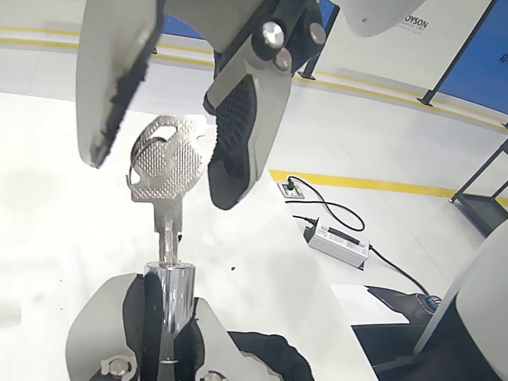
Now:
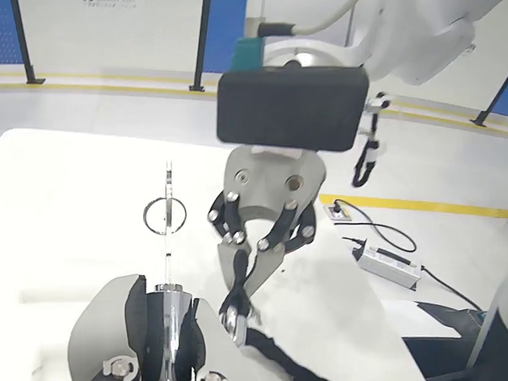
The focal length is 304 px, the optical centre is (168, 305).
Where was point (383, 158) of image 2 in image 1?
[334, 134]
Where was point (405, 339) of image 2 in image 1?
[354, 327]
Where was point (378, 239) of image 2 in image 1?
[329, 218]
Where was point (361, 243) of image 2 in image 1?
[313, 222]
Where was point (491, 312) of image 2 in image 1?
[446, 302]
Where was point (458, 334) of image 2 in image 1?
[406, 319]
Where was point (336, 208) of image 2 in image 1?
[290, 186]
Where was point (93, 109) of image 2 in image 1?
[32, 67]
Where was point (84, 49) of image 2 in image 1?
out of view
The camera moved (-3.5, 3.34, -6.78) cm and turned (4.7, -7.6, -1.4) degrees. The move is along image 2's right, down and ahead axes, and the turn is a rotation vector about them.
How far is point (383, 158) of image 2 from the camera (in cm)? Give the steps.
In image 1: (334, 134)
Lens distortion: too large to triangulate
Depth ≈ 212.1 cm
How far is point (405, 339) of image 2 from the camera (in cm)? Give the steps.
In image 1: (354, 327)
Lens distortion: too large to triangulate
Depth ≈ 64.8 cm
